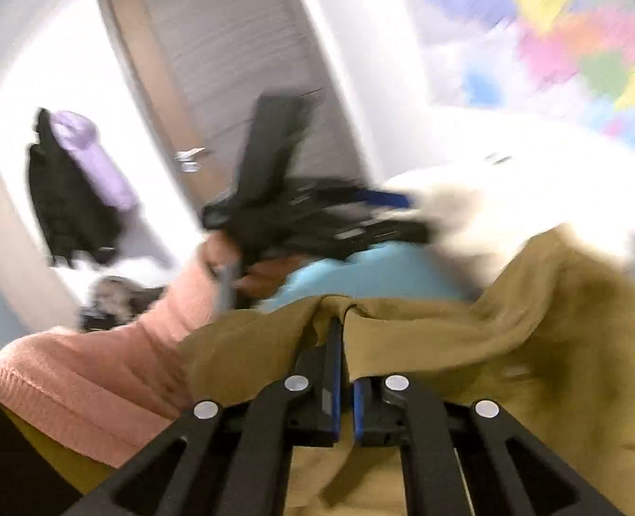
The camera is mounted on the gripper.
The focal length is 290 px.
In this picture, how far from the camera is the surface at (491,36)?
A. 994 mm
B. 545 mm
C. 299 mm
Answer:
C.
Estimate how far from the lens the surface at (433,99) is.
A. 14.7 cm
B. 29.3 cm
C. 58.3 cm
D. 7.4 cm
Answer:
C.
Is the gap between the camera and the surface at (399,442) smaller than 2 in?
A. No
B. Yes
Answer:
A.
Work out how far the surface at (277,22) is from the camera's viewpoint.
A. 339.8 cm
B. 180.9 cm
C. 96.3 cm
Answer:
C.
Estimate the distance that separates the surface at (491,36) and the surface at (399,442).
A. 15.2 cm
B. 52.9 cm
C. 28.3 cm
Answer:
B.
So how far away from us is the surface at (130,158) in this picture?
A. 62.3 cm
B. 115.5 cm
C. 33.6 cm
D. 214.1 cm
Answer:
B.
